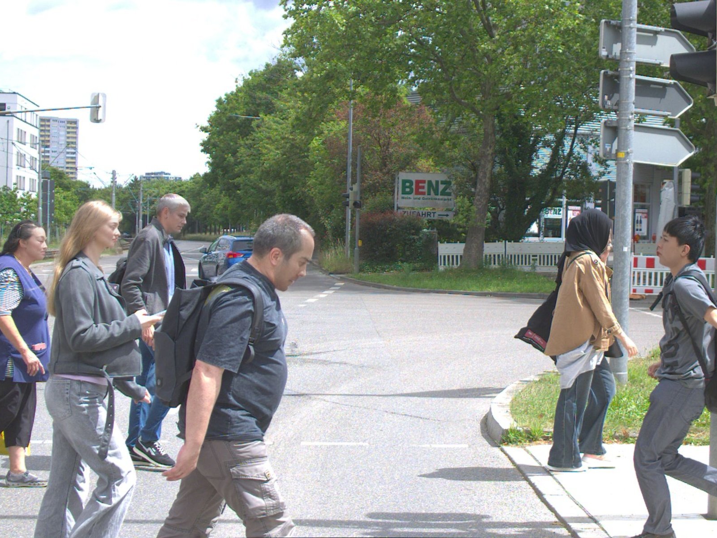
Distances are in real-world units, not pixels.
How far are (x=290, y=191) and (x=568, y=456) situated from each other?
66302 mm

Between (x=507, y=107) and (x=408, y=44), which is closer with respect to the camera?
(x=408, y=44)

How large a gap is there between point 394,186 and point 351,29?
1863cm

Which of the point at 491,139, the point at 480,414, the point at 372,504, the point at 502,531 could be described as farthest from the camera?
the point at 491,139

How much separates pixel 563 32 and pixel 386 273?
10.9 meters

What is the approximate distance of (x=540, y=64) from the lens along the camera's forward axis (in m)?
46.1

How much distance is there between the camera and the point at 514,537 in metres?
7.90

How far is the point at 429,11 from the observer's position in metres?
44.5

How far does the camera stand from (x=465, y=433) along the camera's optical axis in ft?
39.4

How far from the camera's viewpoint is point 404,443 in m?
11.3

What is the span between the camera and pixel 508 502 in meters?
9.05

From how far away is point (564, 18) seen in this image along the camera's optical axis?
42.0 metres

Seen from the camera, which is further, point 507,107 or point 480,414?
point 507,107

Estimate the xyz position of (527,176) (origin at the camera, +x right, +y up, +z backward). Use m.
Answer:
(5.83, 3.15, -53.00)

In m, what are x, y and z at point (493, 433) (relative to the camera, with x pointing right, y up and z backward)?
(1.05, -1.28, -11.99)

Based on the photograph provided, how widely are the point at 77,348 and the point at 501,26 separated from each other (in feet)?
137

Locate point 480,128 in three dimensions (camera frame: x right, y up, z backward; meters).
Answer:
(4.33, 4.93, -54.43)

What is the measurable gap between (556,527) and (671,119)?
721 centimetres

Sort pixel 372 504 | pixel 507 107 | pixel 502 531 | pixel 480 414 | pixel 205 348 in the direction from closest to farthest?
pixel 205 348
pixel 502 531
pixel 372 504
pixel 480 414
pixel 507 107

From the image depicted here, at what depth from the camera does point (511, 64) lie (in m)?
44.2

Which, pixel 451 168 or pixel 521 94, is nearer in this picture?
pixel 521 94

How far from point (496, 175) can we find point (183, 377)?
41541 mm

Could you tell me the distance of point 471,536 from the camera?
26.2 feet
